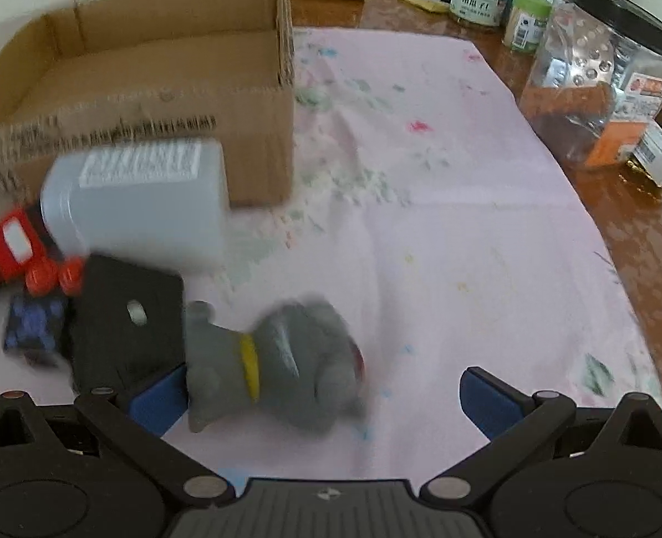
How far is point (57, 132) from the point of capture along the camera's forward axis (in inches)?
6.28

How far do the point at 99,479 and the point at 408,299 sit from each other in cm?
17.2

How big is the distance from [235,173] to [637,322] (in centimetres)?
25.5

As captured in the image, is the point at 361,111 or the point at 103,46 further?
the point at 103,46

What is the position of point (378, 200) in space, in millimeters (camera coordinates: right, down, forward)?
(28, -41, 242)

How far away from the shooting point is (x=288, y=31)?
0.212m

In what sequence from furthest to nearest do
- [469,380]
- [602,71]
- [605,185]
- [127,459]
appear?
[605,185], [602,71], [469,380], [127,459]

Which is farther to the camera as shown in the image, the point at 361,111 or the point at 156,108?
the point at 361,111

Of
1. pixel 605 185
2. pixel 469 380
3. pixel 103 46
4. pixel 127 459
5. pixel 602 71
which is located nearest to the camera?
pixel 127 459

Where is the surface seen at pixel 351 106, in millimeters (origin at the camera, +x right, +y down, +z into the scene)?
(16, -124, 299)

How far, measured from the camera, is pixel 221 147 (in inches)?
6.92

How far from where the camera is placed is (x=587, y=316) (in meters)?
0.206

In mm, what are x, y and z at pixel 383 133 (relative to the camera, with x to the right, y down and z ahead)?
(38, -96, 282)

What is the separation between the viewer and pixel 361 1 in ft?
1.524

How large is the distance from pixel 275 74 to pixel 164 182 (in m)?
0.183

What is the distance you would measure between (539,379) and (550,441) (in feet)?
0.423

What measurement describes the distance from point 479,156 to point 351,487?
271 mm

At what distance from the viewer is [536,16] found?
0.378 meters

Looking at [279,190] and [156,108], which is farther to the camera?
[279,190]

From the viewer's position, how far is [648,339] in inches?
7.93

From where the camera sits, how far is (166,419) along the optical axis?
107 millimetres

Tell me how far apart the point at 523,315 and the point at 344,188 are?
128 mm

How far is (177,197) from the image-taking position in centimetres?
16.0
